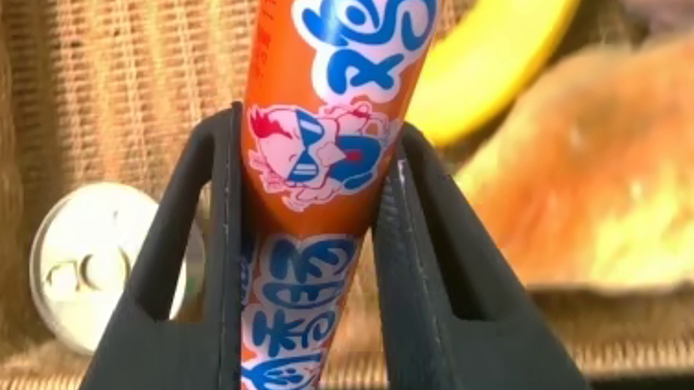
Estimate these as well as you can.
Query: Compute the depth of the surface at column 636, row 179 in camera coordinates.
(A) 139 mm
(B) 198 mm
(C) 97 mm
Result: B
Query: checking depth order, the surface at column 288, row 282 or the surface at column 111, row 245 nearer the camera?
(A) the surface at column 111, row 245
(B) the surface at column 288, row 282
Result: B
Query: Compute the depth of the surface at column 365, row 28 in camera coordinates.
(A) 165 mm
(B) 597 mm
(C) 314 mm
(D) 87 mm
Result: D
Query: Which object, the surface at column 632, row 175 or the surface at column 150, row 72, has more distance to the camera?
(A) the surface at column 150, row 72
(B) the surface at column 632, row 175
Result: A
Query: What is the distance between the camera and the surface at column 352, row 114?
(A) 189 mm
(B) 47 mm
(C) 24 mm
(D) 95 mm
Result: D
